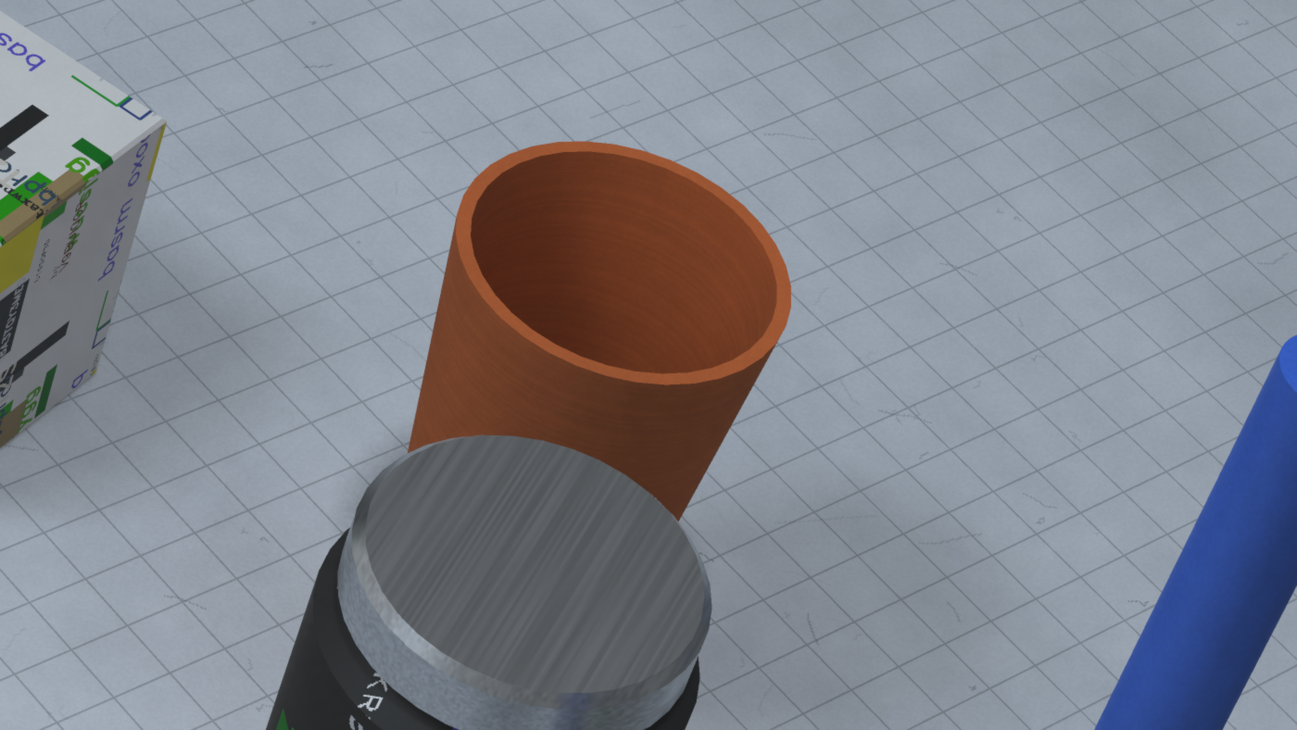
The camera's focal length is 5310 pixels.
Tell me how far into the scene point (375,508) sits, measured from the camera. Point (375,508) sits about 94.5 cm away.
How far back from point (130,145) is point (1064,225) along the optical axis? Roughly 18.4 cm farther from the camera.
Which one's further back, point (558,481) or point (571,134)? Point (571,134) is further away.
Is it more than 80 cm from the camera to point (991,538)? yes
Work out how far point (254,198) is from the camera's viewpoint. Roughly 119.8 cm.
